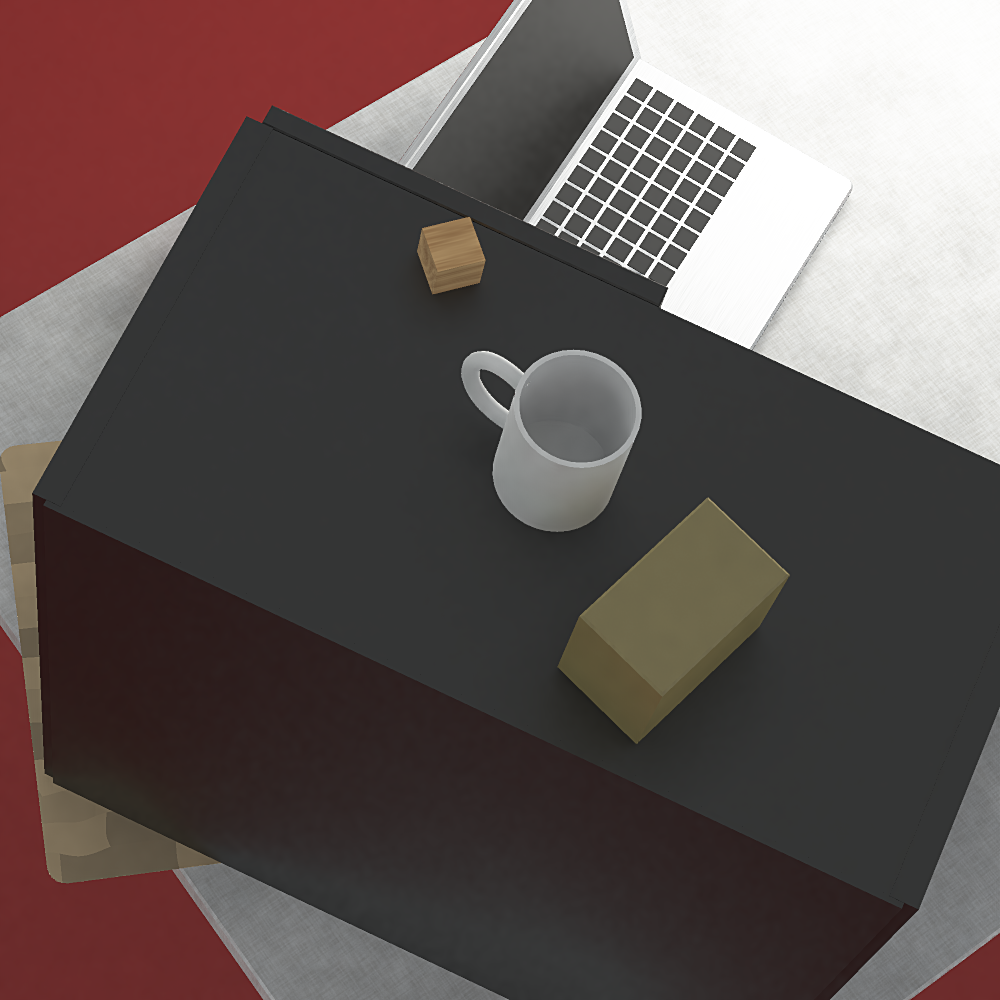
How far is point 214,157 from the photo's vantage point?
3.05 metres

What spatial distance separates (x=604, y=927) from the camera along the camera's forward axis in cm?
188.1

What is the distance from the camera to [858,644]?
1687 mm

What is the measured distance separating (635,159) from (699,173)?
0.169ft

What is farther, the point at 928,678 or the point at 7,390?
the point at 7,390

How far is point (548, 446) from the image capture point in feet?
5.59

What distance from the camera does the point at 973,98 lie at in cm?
244.8

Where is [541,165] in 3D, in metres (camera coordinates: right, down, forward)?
(0.032, -0.258, 2.324)

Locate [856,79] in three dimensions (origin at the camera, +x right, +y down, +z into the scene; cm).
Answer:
(28.8, -34.0, 244.1)

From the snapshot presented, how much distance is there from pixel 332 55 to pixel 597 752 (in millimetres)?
1602

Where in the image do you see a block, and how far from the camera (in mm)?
[451,255], 1716 mm

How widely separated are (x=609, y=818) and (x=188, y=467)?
1.012 feet

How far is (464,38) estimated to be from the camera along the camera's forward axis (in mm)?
3141

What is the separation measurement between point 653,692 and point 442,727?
0.536 ft

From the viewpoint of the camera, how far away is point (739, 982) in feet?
6.11

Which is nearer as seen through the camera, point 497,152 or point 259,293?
point 259,293

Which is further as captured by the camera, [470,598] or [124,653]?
[124,653]

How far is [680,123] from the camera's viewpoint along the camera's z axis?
238.8 cm
